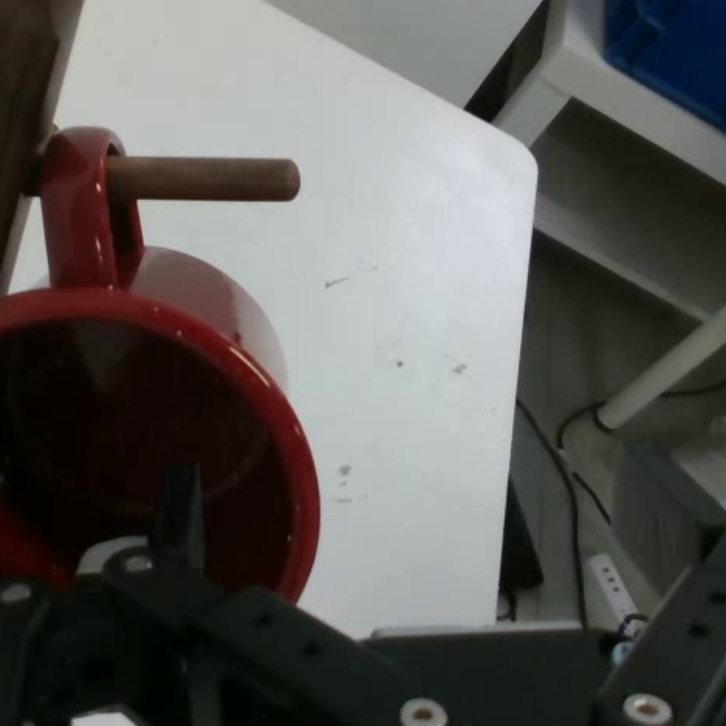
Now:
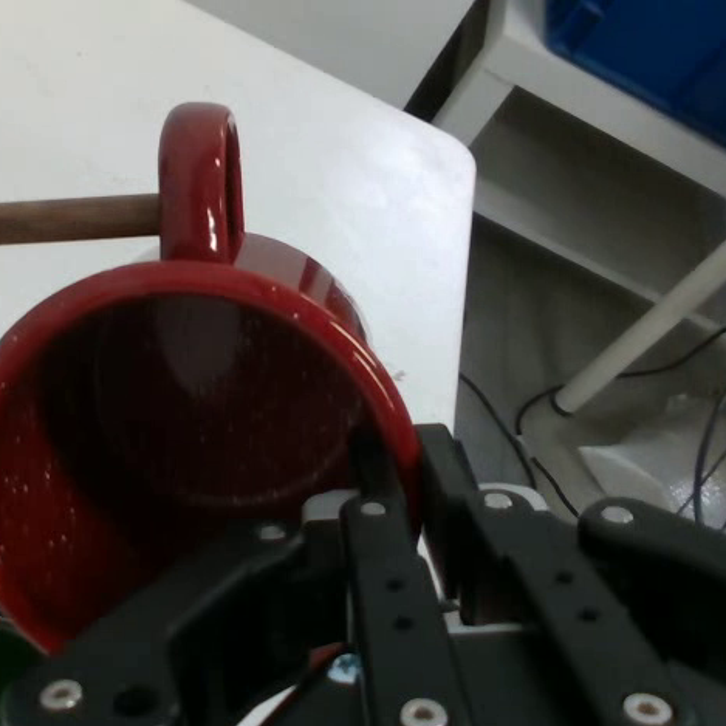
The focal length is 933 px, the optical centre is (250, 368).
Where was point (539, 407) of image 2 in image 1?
[581, 422]
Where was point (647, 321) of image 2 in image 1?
[694, 339]
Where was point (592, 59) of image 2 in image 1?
[652, 73]
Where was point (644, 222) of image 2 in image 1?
[695, 241]
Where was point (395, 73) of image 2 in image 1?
[452, 80]
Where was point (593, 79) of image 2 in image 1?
[652, 93]
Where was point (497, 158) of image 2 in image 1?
[549, 170]
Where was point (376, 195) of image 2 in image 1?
[440, 192]
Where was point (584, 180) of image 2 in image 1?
[635, 196]
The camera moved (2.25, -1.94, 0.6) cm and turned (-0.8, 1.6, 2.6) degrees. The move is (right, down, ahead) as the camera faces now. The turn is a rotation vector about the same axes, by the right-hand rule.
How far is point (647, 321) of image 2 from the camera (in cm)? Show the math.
Same point in image 1: (694, 339)
Lens distortion: small
Without the rotation = (694, 339) rotated by (0.8, -1.6, -2.6) degrees = (661, 307)
Parallax in x = 661 − 647 = 14 px
Pixels from centre = 661 − 250 = 411 px
Depth = (focal length × move right − pixels from centre × move ahead) / parallax = (933 × 2.25 − 411 × 0.6) / 14 = (2099.25 − 246.6) / 14 = 1852.65 / 14 = 132.3 cm
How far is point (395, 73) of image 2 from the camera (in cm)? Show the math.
Same point in image 1: (452, 80)
Lens distortion: small
Without the rotation = (452, 80) rotated by (0.8, -1.6, -2.6) degrees = (412, 59)
Parallax in x = 412 − 395 = 17 px
Pixels from centre = 412 − 250 = 162 px
Depth = (focal length × move right − pixels from centre × move ahead) / parallax = (933 × 2.25 − 162 × 0.6) / 17 = (2099.25 − 97.2) / 17 = 2002.05 / 17 = 117.8 cm
